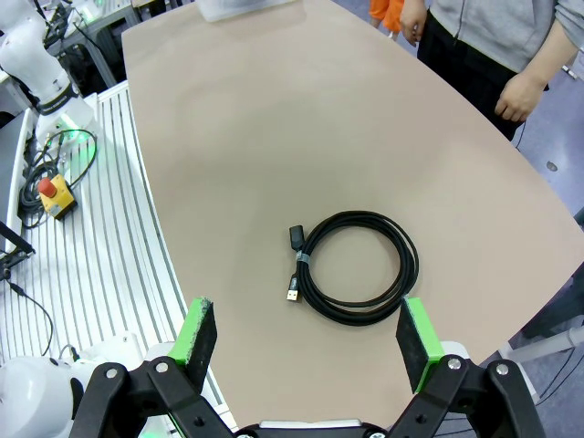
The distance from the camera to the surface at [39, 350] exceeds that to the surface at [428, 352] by 16.4 inches.
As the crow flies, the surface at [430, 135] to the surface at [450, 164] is 2.6 inches.
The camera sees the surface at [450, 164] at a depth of 19.0 inches.
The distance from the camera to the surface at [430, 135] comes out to 20.2 inches.
